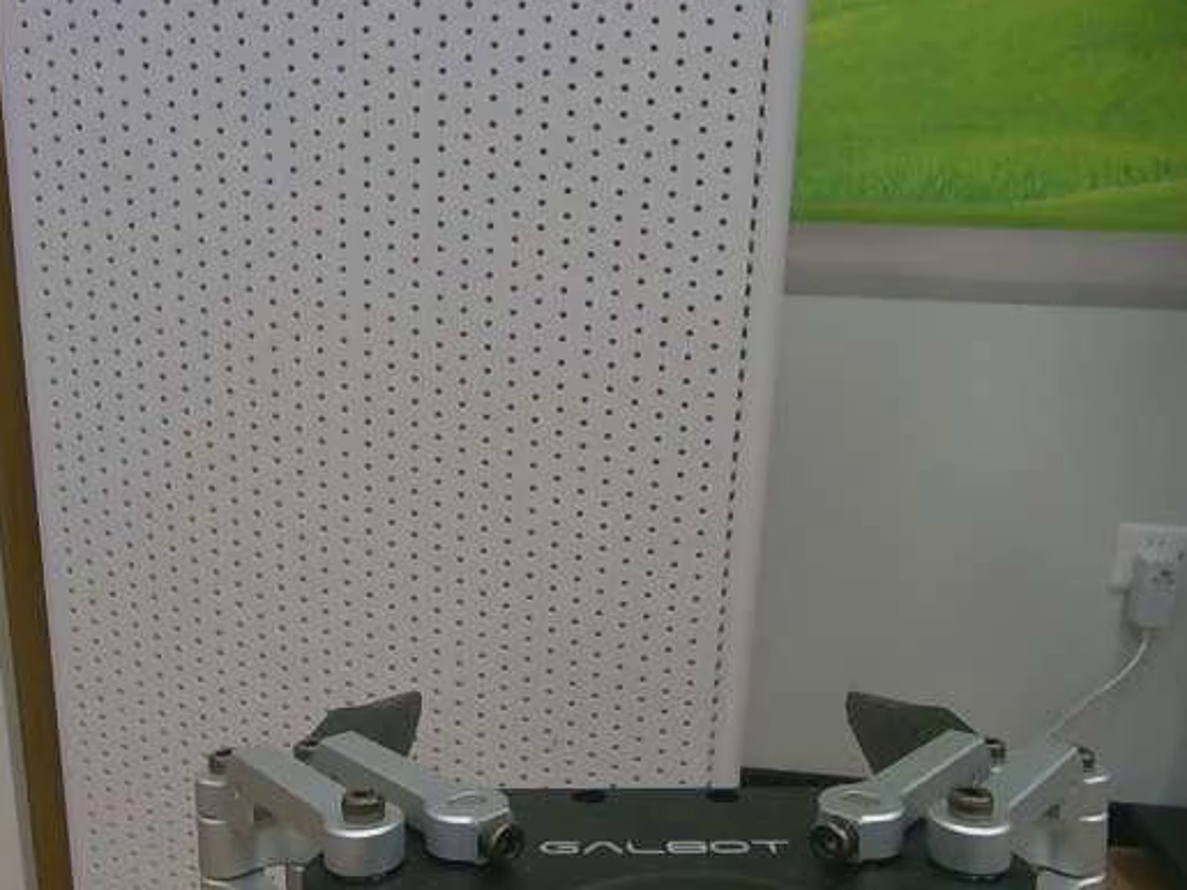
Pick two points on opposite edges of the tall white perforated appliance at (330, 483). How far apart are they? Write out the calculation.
Real size ≈ 53.5 cm
Endpoints: (40, 483), (761, 483)
Size in the image = 761 − 40 = 721 px
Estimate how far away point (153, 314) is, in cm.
63.7
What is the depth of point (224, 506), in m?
0.67
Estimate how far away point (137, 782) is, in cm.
72.5
